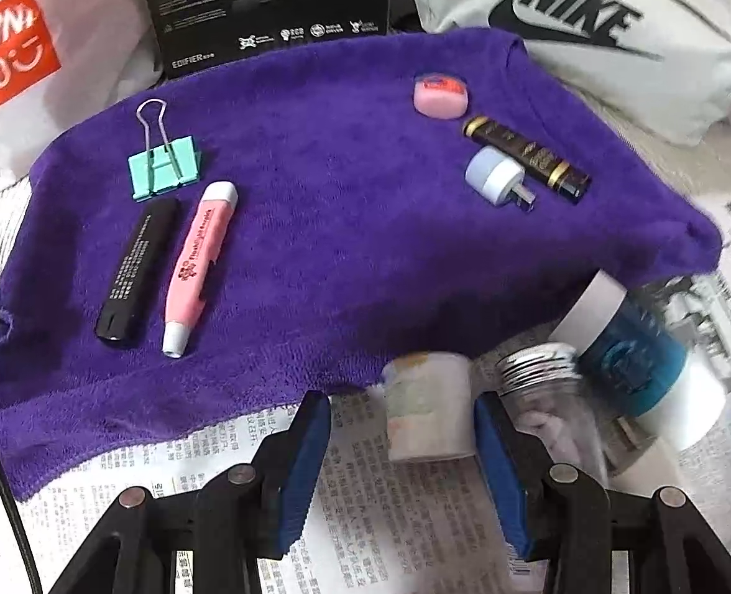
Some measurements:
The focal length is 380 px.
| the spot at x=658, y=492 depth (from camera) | 5.8 cm |
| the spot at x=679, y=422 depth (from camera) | 9.5 cm |
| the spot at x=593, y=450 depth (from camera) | 9.0 cm |
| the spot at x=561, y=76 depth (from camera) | 25.3 cm |
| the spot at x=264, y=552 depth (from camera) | 6.3 cm |
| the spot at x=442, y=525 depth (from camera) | 11.1 cm |
